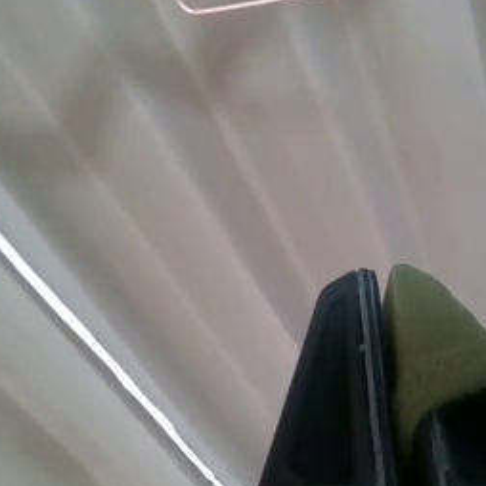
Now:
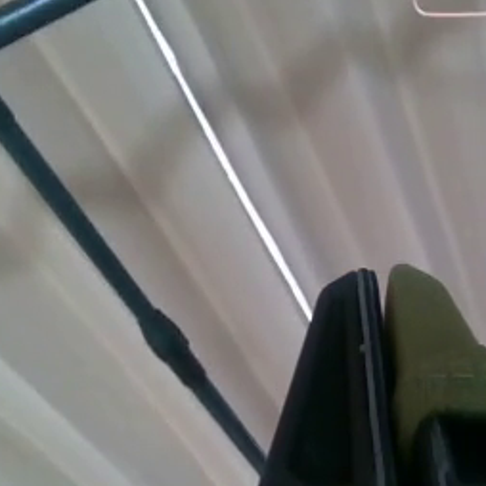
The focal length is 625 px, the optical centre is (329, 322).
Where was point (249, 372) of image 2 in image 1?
[79, 481]
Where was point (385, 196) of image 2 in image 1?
[213, 247]
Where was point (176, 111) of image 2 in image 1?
out of view
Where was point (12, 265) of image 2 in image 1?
out of view
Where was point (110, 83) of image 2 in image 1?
out of view
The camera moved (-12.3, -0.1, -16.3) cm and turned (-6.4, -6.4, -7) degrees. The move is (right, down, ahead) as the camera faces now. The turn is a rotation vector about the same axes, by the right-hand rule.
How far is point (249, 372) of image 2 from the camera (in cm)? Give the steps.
Same point in image 1: (79, 481)
Lens distortion: small
With the camera's turn undone = (79, 481) rotated by (6.4, 6.4, 7) degrees = (148, 378)
Shift in x = 148 − 249 = -101 px
Pixels from centre = 148 − 329 = -181 px
Depth = (focal length × move right − pixels from centre × move ahead) ÷ shift = (625 × (-12.3) − (-181) × (-16.3)) ÷ (-101) = (-7687.5 − 2950.3) ÷ (-101) = -10637.8 ÷ (-101) = 105.3 cm
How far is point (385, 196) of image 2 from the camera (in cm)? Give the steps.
Same point in image 1: (213, 247)
Lens distortion: small
With the camera's turn undone = (213, 247) rotated by (6.4, 6.4, 7) degrees = (297, 167)
Shift in x = 297 − 385 = -88 px
Pixels from centre = 297 − 329 = -32 px
Depth = (focal length × move right − pixels from centre × move ahead) ÷ shift = (625 × (-12.3) − (-32) × (-16.3)) ÷ (-88) = (-7687.5 − 521.6) ÷ (-88) = -8209.1 ÷ (-88) = 93.3 cm
